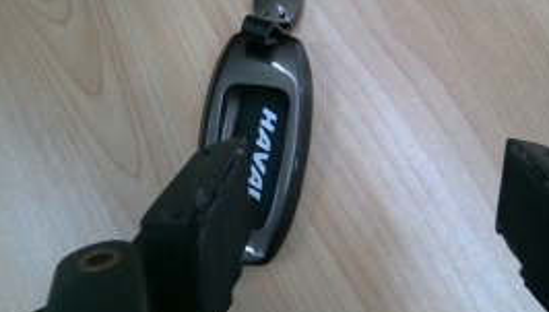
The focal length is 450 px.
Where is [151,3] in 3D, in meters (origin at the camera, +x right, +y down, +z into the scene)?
(-0.052, -0.066, 0.202)

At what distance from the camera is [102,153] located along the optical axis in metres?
0.192

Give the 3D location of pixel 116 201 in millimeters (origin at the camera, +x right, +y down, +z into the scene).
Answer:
(-61, 18, 188)

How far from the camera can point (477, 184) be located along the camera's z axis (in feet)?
0.564

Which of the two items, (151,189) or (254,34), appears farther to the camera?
(151,189)

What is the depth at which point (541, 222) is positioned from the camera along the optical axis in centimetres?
7.8

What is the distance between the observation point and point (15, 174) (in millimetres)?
195

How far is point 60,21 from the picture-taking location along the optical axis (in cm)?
20.5

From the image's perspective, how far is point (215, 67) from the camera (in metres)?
0.176

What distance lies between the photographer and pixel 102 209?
0.618ft

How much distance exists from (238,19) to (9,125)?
103 millimetres

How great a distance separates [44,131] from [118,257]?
0.147 m

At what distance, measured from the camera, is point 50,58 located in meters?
0.202

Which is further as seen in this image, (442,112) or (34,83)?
(34,83)

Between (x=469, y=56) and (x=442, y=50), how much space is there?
0.039 ft

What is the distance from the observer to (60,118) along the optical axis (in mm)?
197

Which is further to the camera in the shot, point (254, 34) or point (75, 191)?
point (75, 191)

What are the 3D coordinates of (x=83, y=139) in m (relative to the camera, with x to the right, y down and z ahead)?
(-0.076, -0.007, 0.194)

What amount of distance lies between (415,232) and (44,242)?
145 millimetres

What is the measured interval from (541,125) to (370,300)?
101 mm
